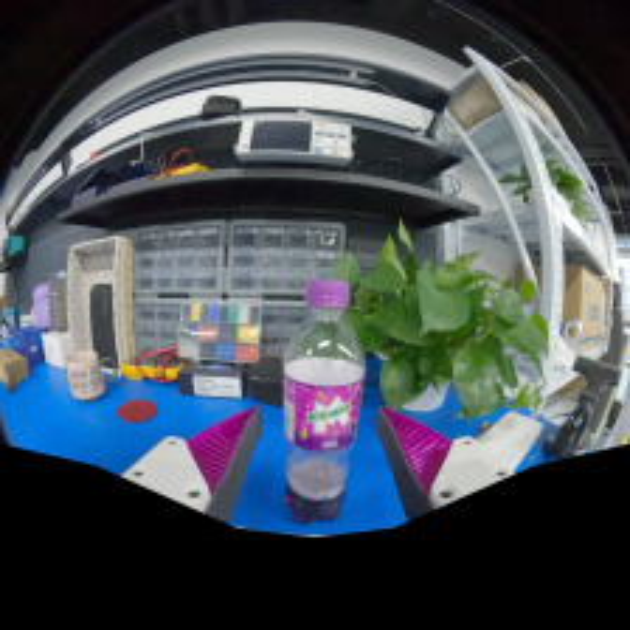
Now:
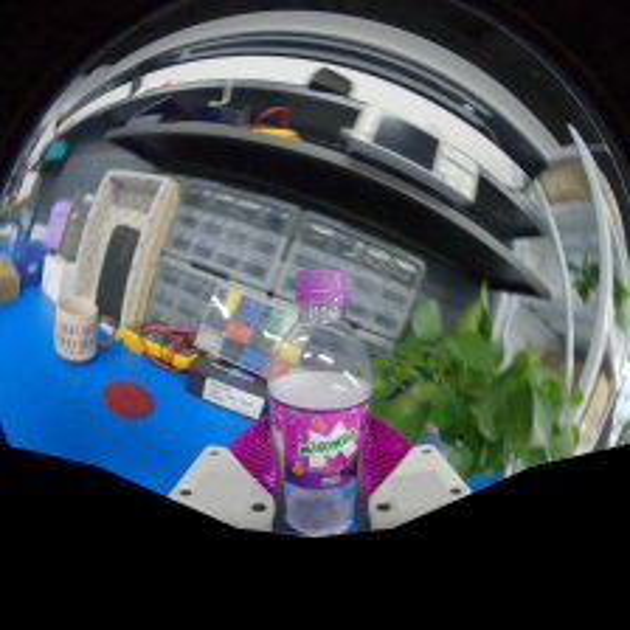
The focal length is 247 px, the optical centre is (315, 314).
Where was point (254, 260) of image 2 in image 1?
[204, 274]
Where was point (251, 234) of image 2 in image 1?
[196, 255]
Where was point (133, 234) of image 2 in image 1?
[107, 288]
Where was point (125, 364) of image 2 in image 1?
[129, 390]
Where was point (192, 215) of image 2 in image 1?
[147, 257]
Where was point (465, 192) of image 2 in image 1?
[343, 154]
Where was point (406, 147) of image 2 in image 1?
[283, 141]
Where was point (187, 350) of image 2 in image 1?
[174, 363]
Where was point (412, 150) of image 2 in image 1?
[288, 141]
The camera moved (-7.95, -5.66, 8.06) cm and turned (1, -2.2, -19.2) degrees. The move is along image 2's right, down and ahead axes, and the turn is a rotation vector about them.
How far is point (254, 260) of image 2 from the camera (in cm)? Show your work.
Match in image 1: (204, 274)
Lens distortion: too large to triangulate
Depth by eye ≈ 47.3 cm
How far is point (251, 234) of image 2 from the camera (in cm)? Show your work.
Match in image 1: (196, 255)
Lens distortion: too large to triangulate
Depth by eye ≈ 46.7 cm
